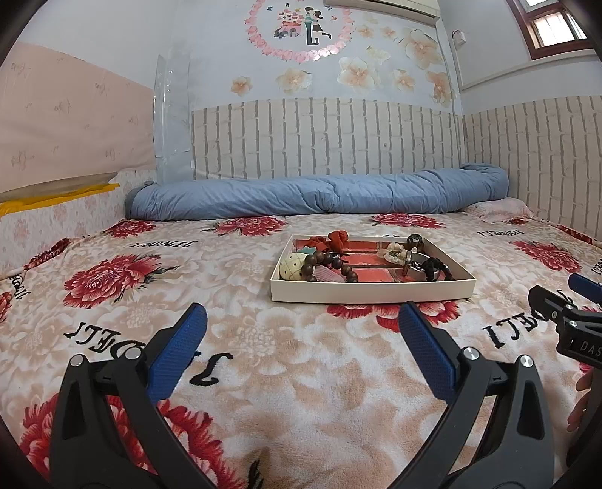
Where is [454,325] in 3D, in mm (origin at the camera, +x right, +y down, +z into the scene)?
(207, 111, 253)

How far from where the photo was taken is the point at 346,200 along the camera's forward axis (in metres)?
0.932

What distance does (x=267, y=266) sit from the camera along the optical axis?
46.0 centimetres

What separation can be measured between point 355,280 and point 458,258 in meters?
0.290

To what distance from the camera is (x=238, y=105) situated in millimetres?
1185

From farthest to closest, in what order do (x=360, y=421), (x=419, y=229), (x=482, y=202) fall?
(x=482, y=202)
(x=419, y=229)
(x=360, y=421)

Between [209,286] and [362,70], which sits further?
[362,70]

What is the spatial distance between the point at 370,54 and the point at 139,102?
144.2 centimetres

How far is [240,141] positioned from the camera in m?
1.255

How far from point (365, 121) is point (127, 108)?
1.370m

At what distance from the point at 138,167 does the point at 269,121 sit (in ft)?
2.623

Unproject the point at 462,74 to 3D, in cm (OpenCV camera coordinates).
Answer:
(115.7, -120.8, 101.7)

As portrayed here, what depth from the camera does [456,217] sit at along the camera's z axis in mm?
881

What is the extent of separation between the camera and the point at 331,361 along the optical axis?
22.4 cm

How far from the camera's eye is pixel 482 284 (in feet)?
1.107

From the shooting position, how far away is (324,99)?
1188mm

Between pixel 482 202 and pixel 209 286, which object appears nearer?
pixel 209 286

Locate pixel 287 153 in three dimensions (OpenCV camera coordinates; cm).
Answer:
(-7.6, -53.1, 128.7)

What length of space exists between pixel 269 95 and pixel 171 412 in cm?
145.9

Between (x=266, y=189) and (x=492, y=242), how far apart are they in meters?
0.862

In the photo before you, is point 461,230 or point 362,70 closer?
point 461,230

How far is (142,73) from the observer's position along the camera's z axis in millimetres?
848

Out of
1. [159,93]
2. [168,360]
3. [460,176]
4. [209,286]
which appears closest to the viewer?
[168,360]
